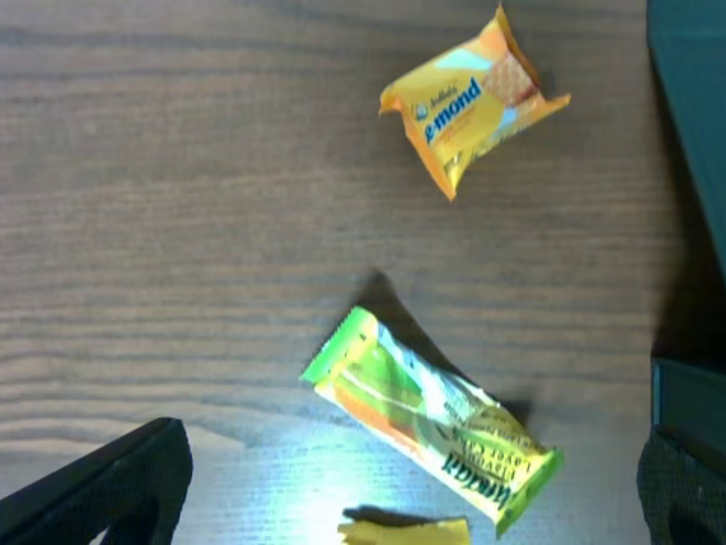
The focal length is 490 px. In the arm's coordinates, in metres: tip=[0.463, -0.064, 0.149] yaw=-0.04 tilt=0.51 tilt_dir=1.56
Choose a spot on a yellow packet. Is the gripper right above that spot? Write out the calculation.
Yellow packet: at (469, 100)
Where the gripper would land: (414, 360)
Error right in the image ~ 0.025 m
Error up in the image ~ 0.121 m
Image right, in the arm's axes = (cos(yaw), sin(yaw)) = (cos(-0.04), sin(-0.04)) = (0.999, -0.040)
Image up, in the arm's axes = (-sin(yaw), cos(yaw)) = (0.040, 0.999)
Move = error right * image right + error up * image up = 0.025 * (0.999, -0.040) + 0.121 * (0.040, 0.999) = (0.030, 0.120) m
New position = tip + move = (0.463, -0.064) + (0.030, 0.120) = (0.493, 0.056) m
Length of the move = sqrt(0.030**2 + 0.120**2) = 0.124 m
Lined up (within 0.02 m)? 0.124 >= 0.02, so no
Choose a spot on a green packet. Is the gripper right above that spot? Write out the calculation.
Green packet: at (418, 406)
Where the gripper would land: (414, 360)
Error right in the image ~ 0.002 m
Error up in the image ~ -0.021 m
Image right, in the arm's axes = (cos(yaw), sin(yaw)) = (cos(-0.04), sin(-0.04)) = (0.999, -0.040)
Image up, in the arm's axes = (-sin(yaw), cos(yaw)) = (0.040, 0.999)
Move = error right * image right + error up * image up = 0.002 * (0.999, -0.040) + (-0.021) * (0.040, 0.999) = (0.001, -0.021) m
New position = tip + move = (0.463, -0.064) + (0.001, -0.021) = (0.464, -0.085) m
Length of the move = sqrt(0.001**2 + (-0.021)**2) = 0.021 m
Lined up (within 0.02 m)? 0.021 >= 0.02, so no
